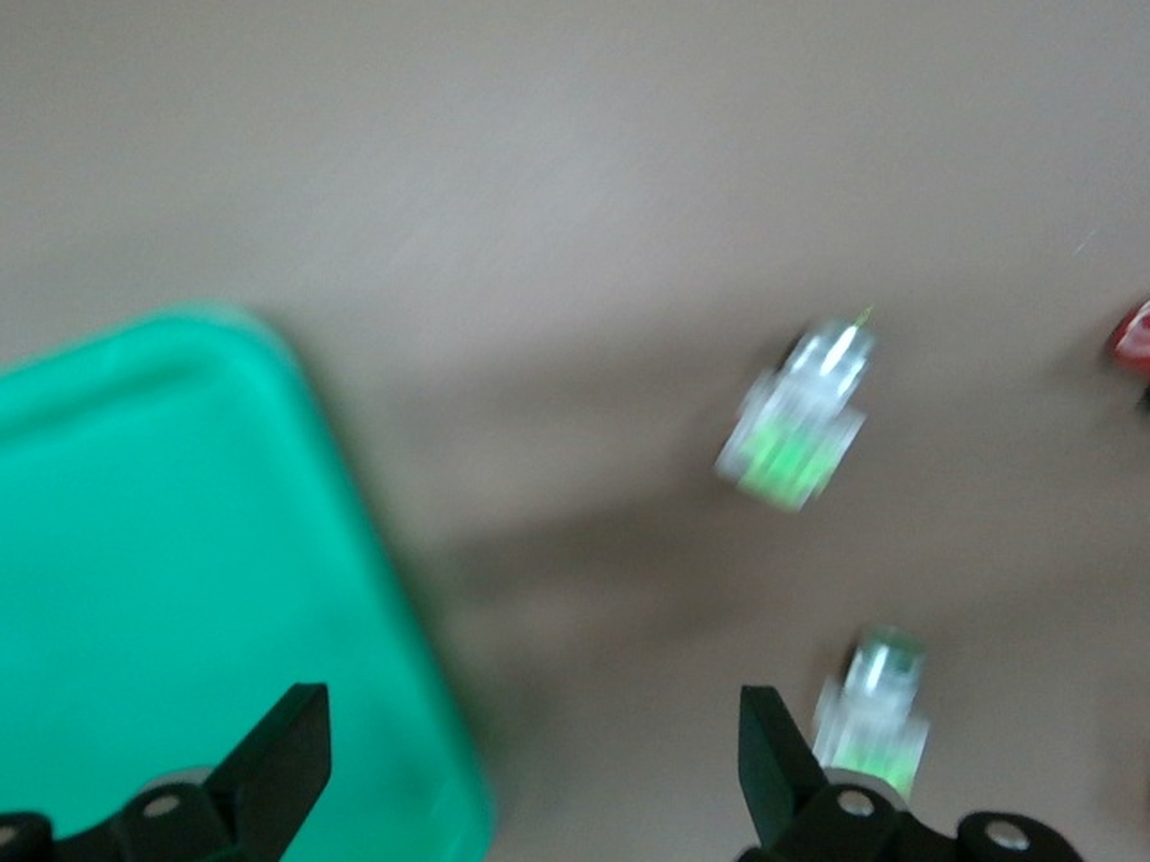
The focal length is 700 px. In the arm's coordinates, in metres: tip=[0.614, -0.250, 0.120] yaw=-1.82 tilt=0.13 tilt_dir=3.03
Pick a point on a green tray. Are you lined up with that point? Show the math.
Green tray: pixel (193, 561)
Where the gripper would land: (549, 518)
Offset right in the picture: about -0.150 m
Offset up in the picture: about -0.013 m
Picture right, in the arm's axes = (cos(yaw), sin(yaw)) = (cos(-1.82), sin(-1.82)) = (-0.247, -0.969)
Picture up, in the arm's axes = (-sin(yaw), cos(yaw)) = (0.969, -0.247)
Move = offset right * picture right + offset up * picture up = -0.150 * (-0.247, -0.969) + (-0.013) * (0.969, -0.247) = (0.024, 0.149) m
New position = tip + move = (0.614, -0.250) + (0.024, 0.149) = (0.638, -0.101) m
Length of the move = sqrt(0.024^2 + 0.149^2) = 0.151 m
Lined up (within 0.02 m)? 0.151 >= 0.02, so no
